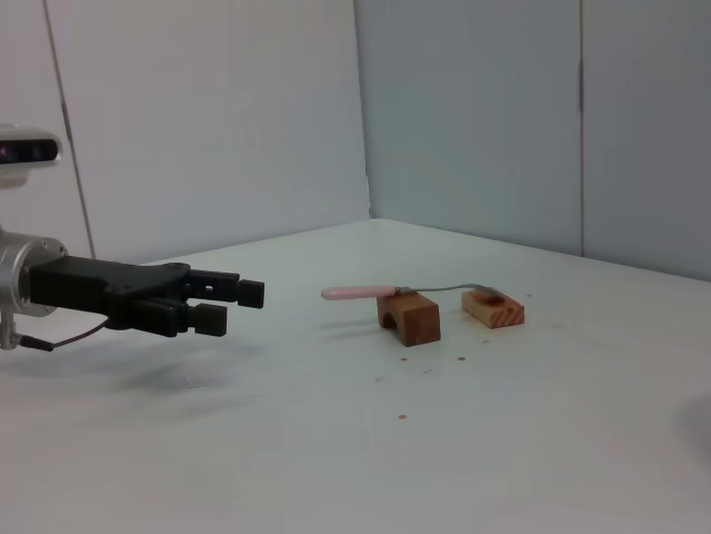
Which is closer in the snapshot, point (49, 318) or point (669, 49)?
point (669, 49)

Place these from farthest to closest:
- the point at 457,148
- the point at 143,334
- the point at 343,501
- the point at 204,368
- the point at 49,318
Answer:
1. the point at 457,148
2. the point at 49,318
3. the point at 143,334
4. the point at 204,368
5. the point at 343,501

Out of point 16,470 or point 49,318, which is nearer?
point 16,470

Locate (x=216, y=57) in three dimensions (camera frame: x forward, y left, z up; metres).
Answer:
(0.886, 0.192, 0.276)

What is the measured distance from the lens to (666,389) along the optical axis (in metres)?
0.414

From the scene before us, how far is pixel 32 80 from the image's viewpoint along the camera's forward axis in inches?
31.30

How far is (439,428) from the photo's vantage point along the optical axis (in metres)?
0.388

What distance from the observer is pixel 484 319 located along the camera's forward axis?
0.541m

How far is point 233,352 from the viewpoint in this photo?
53.4 centimetres

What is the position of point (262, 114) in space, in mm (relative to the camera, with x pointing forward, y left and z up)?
(930, 138, 213)

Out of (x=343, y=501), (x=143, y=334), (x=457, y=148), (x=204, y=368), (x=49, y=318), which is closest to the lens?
(x=343, y=501)

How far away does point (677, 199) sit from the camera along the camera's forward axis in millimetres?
624

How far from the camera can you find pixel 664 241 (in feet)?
2.112

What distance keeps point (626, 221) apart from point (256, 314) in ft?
1.230

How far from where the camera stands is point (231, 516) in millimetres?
323

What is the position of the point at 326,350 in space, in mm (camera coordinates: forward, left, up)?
(520, 29, -64)

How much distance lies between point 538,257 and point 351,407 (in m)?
0.389

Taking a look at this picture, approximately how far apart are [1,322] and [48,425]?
0.294 feet

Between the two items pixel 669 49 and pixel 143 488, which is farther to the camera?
pixel 669 49

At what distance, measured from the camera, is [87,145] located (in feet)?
2.743

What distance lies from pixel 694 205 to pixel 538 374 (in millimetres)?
275

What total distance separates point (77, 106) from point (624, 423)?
72.1cm

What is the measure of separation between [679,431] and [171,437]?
28.7 cm
